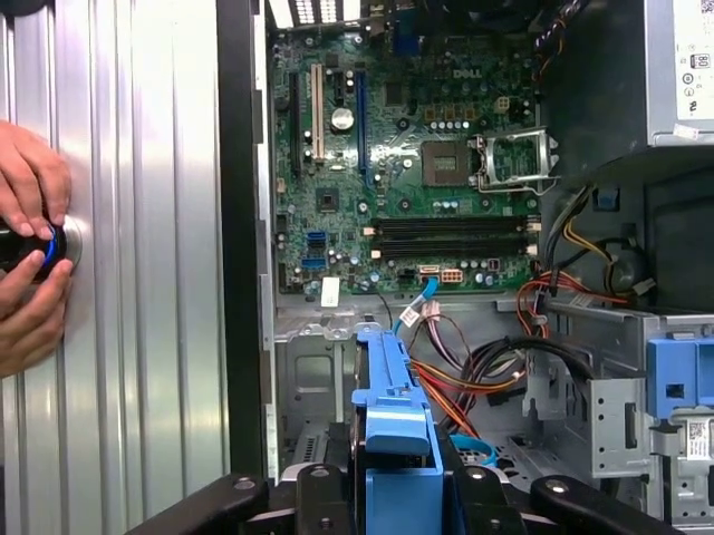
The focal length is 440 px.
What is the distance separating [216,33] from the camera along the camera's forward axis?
9.78 inches

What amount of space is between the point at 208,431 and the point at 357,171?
0.290 meters

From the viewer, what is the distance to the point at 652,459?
0.268 metres

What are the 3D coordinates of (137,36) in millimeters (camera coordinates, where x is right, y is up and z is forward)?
(-212, 229, 421)

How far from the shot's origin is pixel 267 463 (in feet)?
0.848

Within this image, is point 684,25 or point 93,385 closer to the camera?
point 684,25

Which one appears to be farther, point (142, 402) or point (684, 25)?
point (142, 402)

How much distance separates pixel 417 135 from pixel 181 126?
0.227 meters

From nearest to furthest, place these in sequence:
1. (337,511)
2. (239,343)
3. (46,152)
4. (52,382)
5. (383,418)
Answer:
(337,511), (383,418), (239,343), (46,152), (52,382)

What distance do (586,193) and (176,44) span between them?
411mm

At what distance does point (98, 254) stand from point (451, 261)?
0.338 meters

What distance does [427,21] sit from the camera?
1.181ft

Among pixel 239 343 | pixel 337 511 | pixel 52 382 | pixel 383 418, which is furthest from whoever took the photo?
pixel 52 382

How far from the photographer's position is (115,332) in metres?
0.426

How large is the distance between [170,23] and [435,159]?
288 mm

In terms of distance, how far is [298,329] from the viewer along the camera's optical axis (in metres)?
0.289

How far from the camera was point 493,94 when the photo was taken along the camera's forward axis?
40.8 cm

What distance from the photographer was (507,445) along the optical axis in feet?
1.367

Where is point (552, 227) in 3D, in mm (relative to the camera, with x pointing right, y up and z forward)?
(183, 42, 410)

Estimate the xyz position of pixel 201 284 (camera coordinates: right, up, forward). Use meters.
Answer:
(-0.151, -0.011, 0.427)

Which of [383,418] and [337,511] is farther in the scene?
[383,418]

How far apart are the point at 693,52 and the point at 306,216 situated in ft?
0.986

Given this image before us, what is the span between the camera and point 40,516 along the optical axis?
42.4cm
